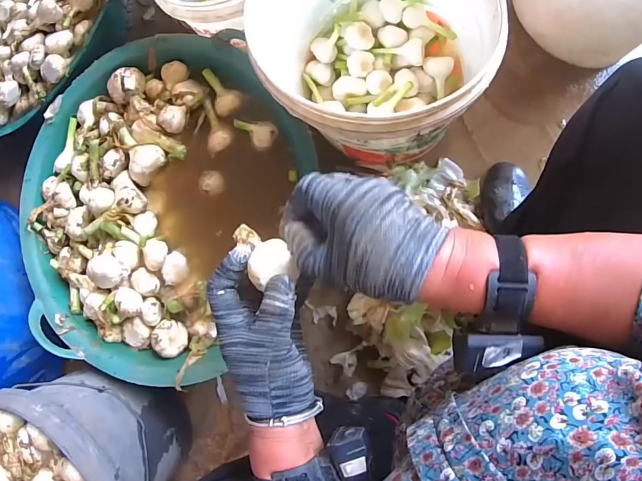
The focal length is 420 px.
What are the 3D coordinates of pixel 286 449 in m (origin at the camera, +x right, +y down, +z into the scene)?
(-0.030, 0.168, 0.309)

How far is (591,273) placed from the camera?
0.257 meters

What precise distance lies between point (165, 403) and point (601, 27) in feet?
3.144

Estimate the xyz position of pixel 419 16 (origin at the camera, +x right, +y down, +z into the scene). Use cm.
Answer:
(14.3, -33.8, 55.8)

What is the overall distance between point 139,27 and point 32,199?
43.9cm

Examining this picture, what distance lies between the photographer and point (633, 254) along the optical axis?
0.248m

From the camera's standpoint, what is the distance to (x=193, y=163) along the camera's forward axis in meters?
0.630

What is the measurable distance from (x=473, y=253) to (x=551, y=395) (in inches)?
4.47

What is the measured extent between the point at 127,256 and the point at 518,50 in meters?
0.783

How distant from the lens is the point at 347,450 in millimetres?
314

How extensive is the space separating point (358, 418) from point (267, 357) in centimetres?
36.3

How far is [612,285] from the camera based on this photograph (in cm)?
24.7

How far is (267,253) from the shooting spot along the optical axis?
32.9 centimetres

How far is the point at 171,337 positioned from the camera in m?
0.608

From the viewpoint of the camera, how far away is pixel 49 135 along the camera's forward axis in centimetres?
63.2

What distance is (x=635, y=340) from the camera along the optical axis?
243 millimetres

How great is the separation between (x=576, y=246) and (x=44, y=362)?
947 mm

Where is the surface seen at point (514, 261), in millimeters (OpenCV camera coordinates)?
(133, 14, 270)
